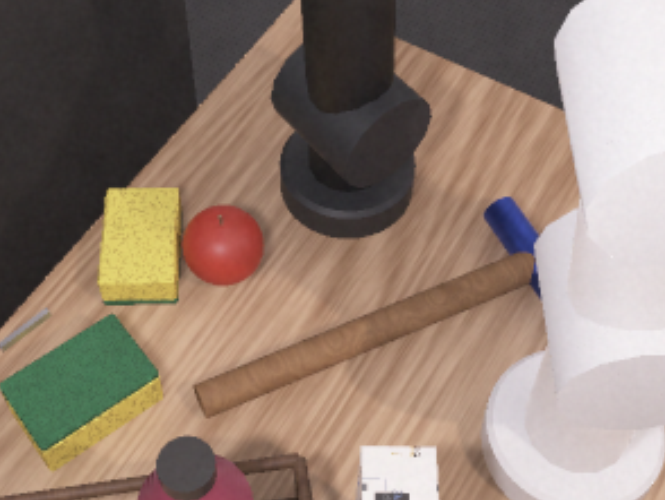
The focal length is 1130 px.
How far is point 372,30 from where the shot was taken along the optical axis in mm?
720

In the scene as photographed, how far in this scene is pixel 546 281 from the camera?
64.7 cm

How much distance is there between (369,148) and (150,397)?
23.1 centimetres

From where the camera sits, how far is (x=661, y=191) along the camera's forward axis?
0.47 metres

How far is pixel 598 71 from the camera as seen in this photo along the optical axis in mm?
485

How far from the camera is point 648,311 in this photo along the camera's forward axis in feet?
1.88

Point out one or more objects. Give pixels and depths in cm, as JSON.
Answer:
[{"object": "hammer", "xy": [385, 320], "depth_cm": 81.4}, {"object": "sponge", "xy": [82, 392], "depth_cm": 76.0}]

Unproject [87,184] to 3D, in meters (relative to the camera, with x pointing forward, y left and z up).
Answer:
(1.148, 0.251, 0.067)

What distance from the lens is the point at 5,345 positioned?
81.6 cm

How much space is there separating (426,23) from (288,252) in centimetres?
115.5

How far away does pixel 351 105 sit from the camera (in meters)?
0.78

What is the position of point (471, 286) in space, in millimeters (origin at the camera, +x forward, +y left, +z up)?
(831, -101, -26)

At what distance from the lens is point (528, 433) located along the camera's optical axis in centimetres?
75.6
